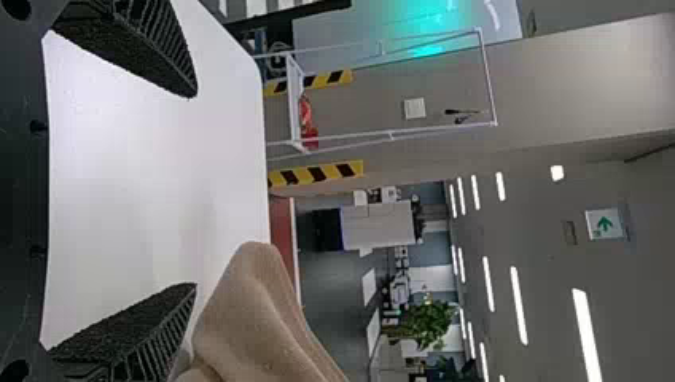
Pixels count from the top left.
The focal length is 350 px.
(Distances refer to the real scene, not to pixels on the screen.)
(1) How far would I have to move to get from the spot at (x=557, y=19) to the spot at (x=292, y=116) in a straight line?
Solution: Just about 328 cm.
(2) Which of the spot at (x=557, y=19) and the spot at (x=661, y=144) is at the greater distance from the camera?
Solution: the spot at (x=557, y=19)
(3) Tell me how far it is between the spot at (x=228, y=231) and the spot at (x=647, y=258).
Solution: My estimate is 319 cm.
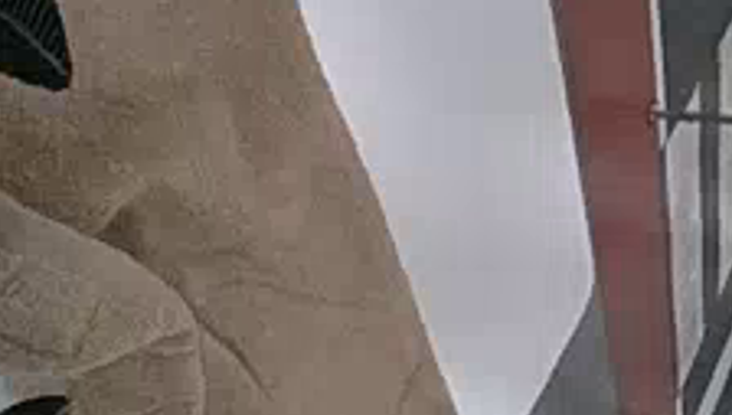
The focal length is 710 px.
(4) How far would I have to move to get from the spot at (x=325, y=8) to the spot at (x=207, y=4) in a straight line?
Solution: Just about 9 cm.
(5) Which of the spot at (x=527, y=96) and the spot at (x=8, y=348) is at the greater distance from the camera?
Solution: the spot at (x=527, y=96)
(6) Tell me how far it is between the spot at (x=527, y=96) and the spot at (x=596, y=364).
Solution: My estimate is 318 cm.
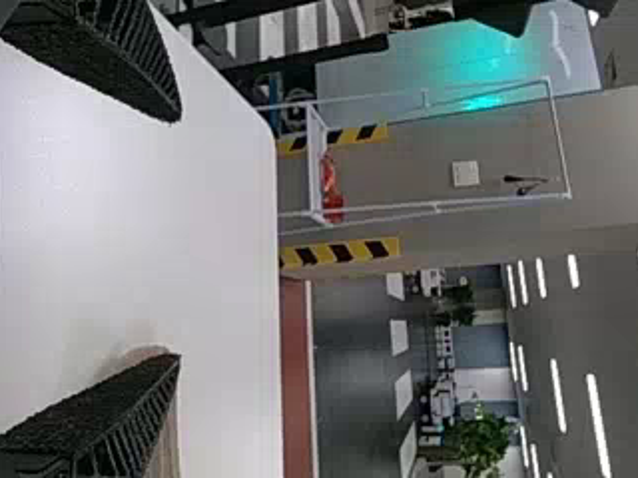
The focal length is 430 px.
(7) How far would I have to move to get from the spot at (x=144, y=222) to the spot at (x=228, y=309) in a straight line?
Solution: Just about 16 cm.
(8) Which of the spot at (x=375, y=445) and the spot at (x=294, y=311) is at the greater distance from the camera?
Solution: the spot at (x=375, y=445)
(9) Tell me how far it is between the spot at (x=375, y=445) and the spot at (x=565, y=381).
Solution: My estimate is 404 cm.
